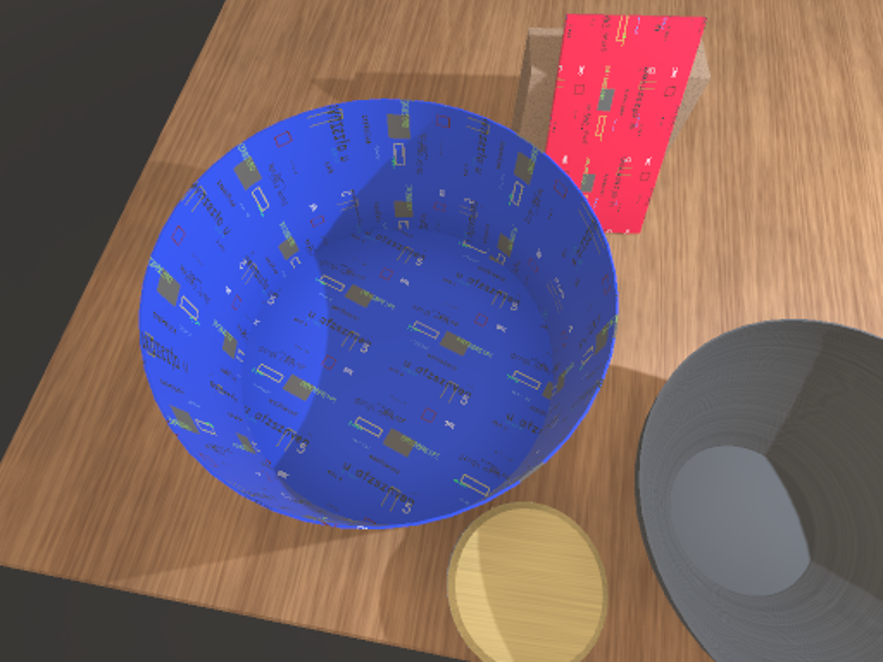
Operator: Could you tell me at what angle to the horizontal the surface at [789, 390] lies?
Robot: around 58°
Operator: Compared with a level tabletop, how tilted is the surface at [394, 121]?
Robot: around 88°
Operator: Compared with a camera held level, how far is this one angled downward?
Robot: around 68°
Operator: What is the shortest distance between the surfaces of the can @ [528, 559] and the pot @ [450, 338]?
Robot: around 0.6 cm
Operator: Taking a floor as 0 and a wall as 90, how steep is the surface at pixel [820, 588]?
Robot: around 50°
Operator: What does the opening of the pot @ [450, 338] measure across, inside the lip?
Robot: around 21.7 cm
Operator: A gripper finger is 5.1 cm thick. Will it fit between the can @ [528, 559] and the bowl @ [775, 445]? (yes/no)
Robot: no
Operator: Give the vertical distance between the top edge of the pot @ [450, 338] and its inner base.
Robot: around 11.7 cm
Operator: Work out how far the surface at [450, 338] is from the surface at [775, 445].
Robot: around 21.3 cm
